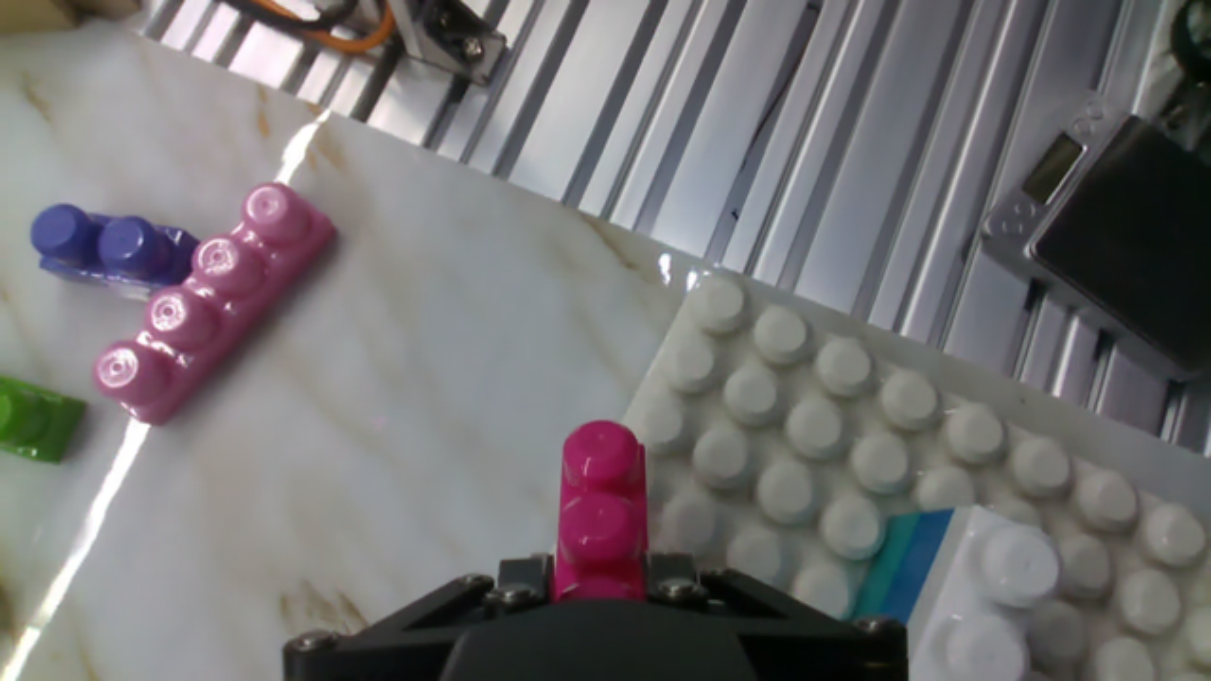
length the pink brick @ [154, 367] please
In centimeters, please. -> 11.9 centimetres.
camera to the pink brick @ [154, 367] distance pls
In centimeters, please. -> 38.0 centimetres.
